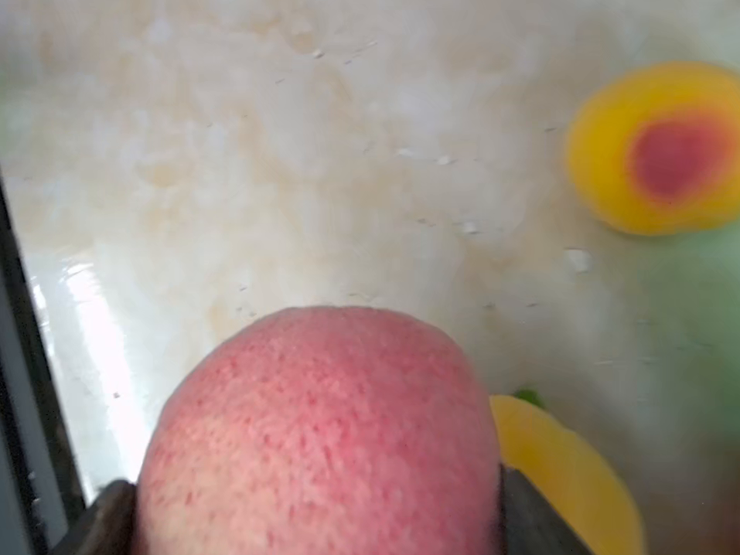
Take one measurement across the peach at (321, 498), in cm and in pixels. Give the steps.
Real size ≈ 6.0 cm
Opposite edges: (138, 498), (499, 498)
Apparent size = 499 − 138 = 361 px
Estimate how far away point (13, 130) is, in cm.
28.3
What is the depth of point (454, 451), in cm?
8.4
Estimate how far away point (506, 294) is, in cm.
26.2
